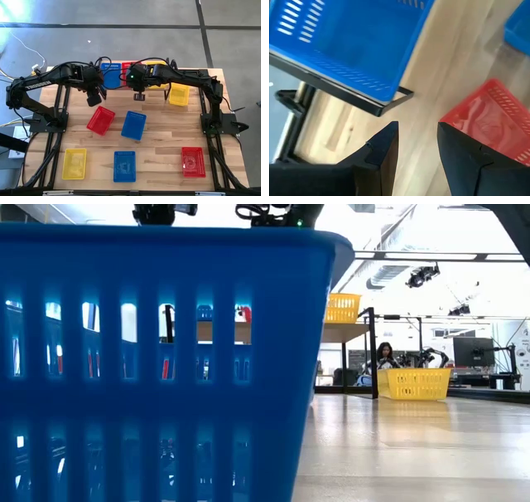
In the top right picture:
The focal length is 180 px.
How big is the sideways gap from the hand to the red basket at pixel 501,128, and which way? right by 17.0 cm
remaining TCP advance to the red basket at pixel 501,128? around 19.4 cm
